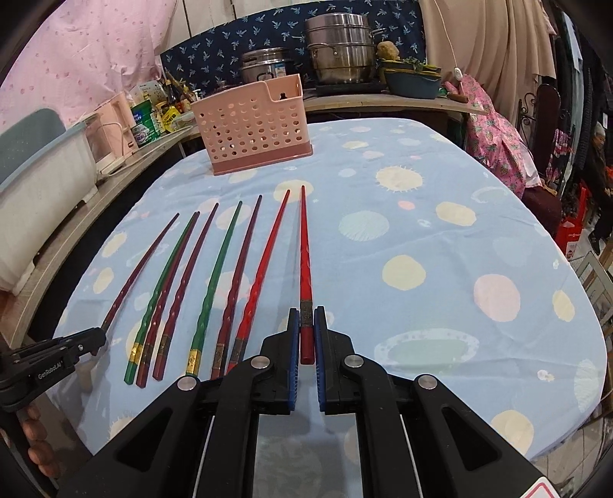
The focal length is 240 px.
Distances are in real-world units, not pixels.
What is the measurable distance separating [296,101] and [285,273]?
283 millimetres

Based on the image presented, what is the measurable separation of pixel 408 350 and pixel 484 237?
144mm

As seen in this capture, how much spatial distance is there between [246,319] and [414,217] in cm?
18.5

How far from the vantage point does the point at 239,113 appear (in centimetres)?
31.8

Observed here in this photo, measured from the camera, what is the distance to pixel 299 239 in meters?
0.228

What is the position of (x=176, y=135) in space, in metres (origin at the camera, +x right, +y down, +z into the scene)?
(-0.404, -0.375, 0.579)

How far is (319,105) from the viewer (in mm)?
619

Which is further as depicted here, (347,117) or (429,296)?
(347,117)

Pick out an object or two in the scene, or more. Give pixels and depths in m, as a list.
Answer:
- utensil holder (255, 128): 0.340 m
- blue bowl (412, 82): 0.613 m

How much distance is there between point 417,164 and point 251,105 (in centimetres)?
27.0

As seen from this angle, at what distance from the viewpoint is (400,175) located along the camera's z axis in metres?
0.285

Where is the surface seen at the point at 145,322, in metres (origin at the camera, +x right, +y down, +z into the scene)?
(-0.155, 0.062, 0.181)

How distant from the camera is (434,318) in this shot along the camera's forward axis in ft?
0.476

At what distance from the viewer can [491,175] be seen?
265 millimetres

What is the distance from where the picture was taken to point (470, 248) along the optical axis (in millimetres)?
181

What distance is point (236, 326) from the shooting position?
0.169 metres

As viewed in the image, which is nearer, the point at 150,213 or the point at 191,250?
the point at 191,250

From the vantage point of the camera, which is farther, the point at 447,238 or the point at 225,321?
the point at 447,238
